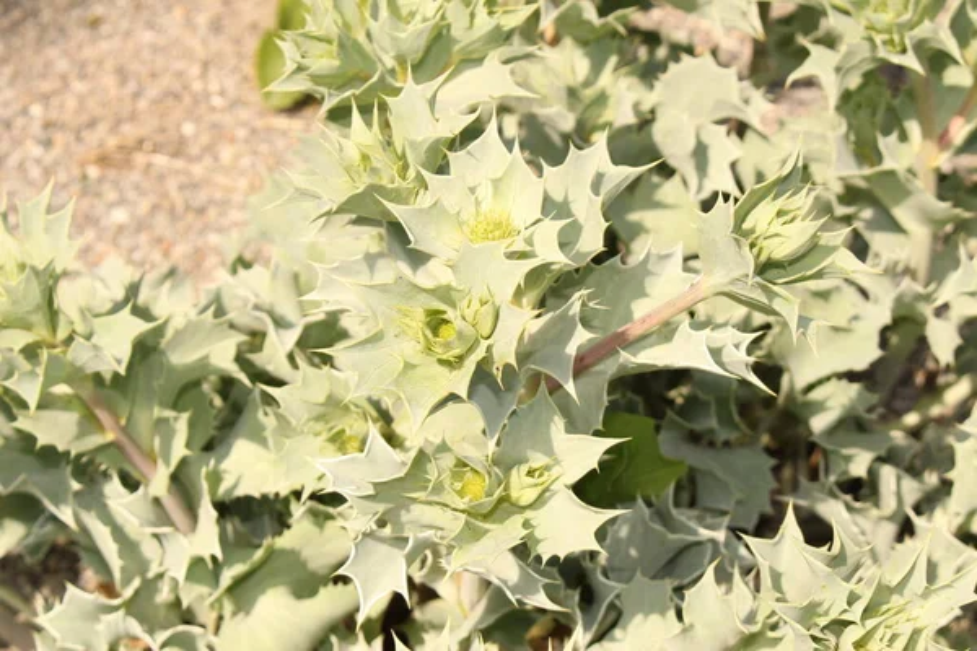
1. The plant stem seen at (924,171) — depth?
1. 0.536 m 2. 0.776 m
2
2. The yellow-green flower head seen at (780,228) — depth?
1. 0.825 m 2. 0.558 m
2
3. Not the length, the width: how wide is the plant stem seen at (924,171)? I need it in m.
0.009 m
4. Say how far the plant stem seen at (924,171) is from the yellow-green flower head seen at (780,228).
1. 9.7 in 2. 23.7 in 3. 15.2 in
1
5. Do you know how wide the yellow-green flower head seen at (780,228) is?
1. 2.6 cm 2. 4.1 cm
1
